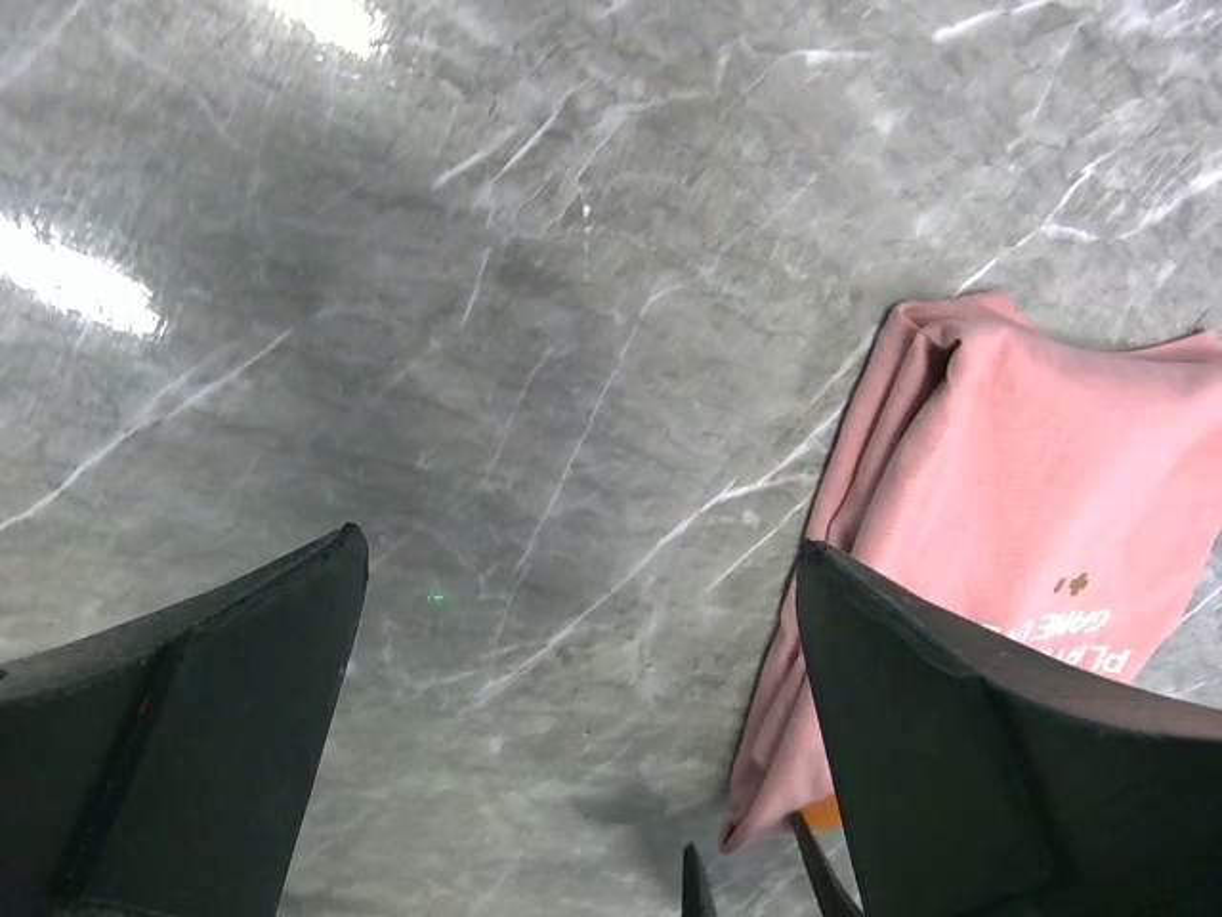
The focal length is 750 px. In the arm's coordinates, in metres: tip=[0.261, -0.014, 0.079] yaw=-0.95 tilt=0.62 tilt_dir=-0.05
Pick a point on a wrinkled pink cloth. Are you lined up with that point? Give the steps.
Wrinkled pink cloth: pixel (1028, 478)
Where the gripper would land if it went straight down: (485, 433)
Error right in the image: about 0.197 m
Error up in the image: about -0.038 m
Image right, in the arm's axes = (cos(yaw), sin(yaw)) = (cos(-0.95), sin(-0.95)) = (0.582, -0.813)
Image up, in the arm's axes = (-sin(yaw), cos(yaw)) = (0.813, 0.582)
Move = error right * image right + error up * image up = 0.197 * (0.582, -0.813) + (-0.038) * (0.813, 0.582) = (0.084, -0.182) m
New position = tip + move = (0.261, -0.014) + (0.084, -0.182) = (0.345, -0.196) m
Length of the move = sqrt(0.084^2 + (-0.182)^2) = 0.200 m
Lined up (within 0.02 m)? 0.200 >= 0.02, so no
